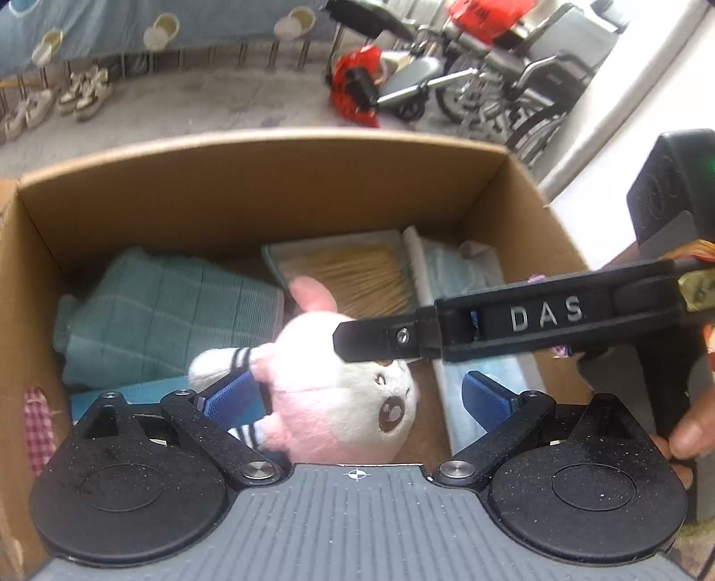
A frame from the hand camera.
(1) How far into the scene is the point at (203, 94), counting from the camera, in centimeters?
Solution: Its depth is about 105.0 centimeters.
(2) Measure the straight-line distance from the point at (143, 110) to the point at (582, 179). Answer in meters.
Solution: They're about 1.512 meters apart.
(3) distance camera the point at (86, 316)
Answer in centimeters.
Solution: Somewhere near 14.2 centimeters.
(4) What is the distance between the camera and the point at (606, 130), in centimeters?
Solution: It's 65.0 centimeters away.
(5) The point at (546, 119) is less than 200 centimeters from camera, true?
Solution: yes
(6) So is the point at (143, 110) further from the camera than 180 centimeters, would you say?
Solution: no
